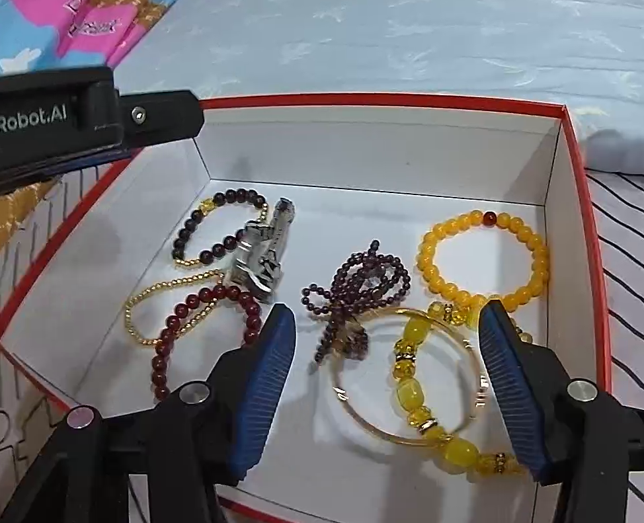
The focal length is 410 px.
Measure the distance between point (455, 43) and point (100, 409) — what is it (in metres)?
0.349

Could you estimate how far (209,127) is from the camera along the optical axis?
24.5 cm

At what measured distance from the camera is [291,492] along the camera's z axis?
0.143 m

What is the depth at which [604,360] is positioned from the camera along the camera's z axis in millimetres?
86

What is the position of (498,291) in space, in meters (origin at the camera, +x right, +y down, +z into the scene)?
(0.081, 0.016, 0.178)

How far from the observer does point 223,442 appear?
75 mm

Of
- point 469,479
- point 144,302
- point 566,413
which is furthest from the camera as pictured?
point 144,302

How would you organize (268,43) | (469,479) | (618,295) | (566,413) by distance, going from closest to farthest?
(566,413) → (469,479) → (618,295) → (268,43)

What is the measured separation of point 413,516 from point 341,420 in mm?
49

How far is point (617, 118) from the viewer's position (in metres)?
0.184

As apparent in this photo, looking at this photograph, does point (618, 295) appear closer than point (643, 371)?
No

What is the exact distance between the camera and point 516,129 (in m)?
0.175

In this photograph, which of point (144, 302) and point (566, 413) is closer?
point (566, 413)

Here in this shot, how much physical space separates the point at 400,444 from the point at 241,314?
0.099 meters

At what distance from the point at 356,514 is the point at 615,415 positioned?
10.5 centimetres

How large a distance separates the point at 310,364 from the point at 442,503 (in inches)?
3.20

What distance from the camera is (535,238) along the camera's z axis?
0.183 metres

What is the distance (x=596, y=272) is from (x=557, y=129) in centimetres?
9.7

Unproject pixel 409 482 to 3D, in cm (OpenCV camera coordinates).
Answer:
(2.9, 8.4, 13.5)

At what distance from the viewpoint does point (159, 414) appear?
0.076m

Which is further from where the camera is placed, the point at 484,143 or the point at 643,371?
the point at 484,143

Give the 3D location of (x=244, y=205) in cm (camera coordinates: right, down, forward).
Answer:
(-4.9, -3.4, 25.3)

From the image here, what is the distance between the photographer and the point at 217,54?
35.4 centimetres
